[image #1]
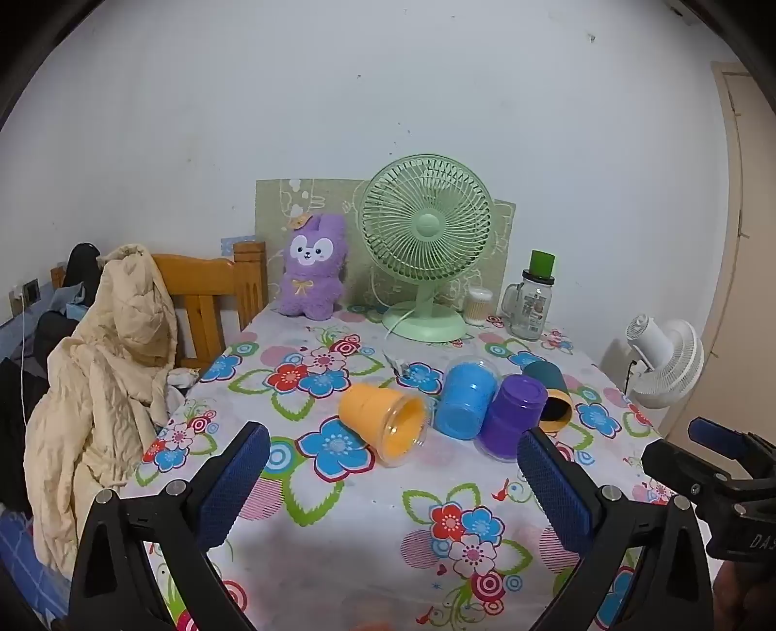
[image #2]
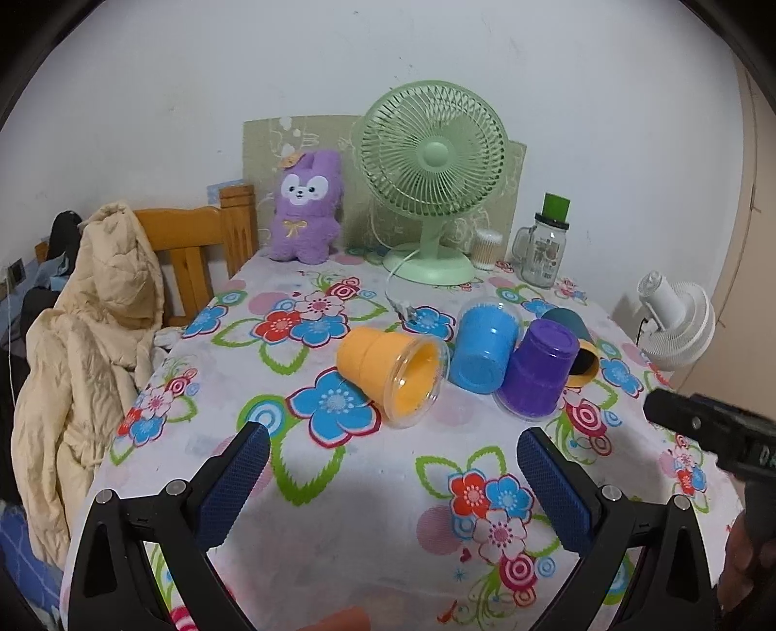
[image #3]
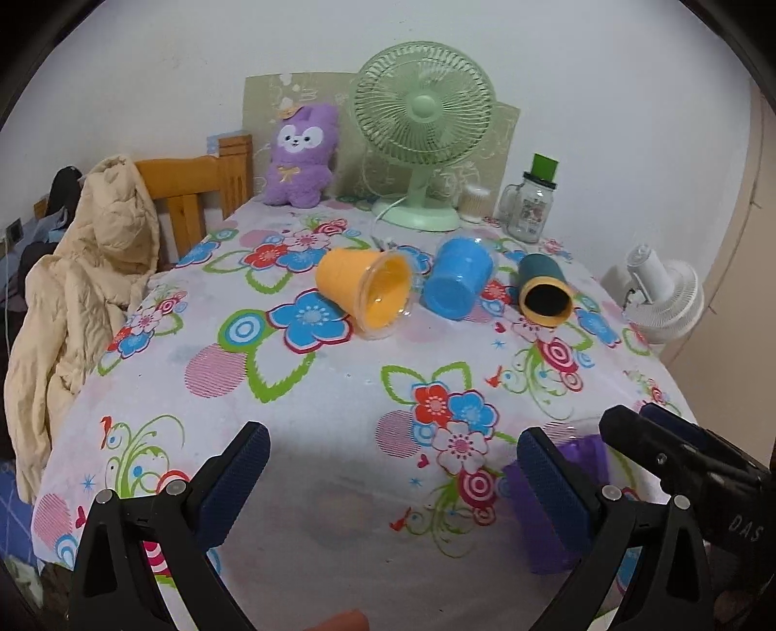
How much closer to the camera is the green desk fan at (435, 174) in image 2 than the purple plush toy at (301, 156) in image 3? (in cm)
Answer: 10.0
